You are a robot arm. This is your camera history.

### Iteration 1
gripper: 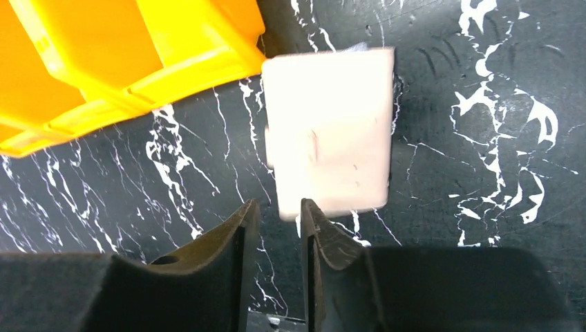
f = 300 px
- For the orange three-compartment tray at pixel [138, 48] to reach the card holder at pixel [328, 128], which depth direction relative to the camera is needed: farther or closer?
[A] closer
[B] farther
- [A] closer
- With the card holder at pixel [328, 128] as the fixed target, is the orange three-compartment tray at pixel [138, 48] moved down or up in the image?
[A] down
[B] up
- [A] down
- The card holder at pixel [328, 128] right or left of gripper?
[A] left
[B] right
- [B] right
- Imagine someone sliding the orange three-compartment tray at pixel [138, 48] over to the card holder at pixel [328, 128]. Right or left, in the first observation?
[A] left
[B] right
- [B] right

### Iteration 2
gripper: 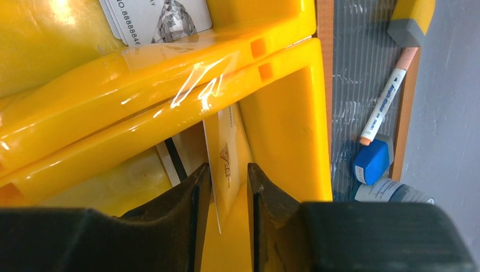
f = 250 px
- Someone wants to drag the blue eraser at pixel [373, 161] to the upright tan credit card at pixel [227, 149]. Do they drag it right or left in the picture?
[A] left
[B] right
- [A] left
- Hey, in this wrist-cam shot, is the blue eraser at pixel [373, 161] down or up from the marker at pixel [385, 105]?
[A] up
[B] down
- [B] down
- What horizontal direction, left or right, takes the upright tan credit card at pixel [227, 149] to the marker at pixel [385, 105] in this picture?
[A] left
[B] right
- [B] right
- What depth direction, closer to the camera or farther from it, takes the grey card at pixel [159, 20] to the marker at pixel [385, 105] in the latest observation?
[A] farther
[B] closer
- [A] farther
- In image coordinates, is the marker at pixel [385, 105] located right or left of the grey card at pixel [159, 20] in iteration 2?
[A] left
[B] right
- [B] right
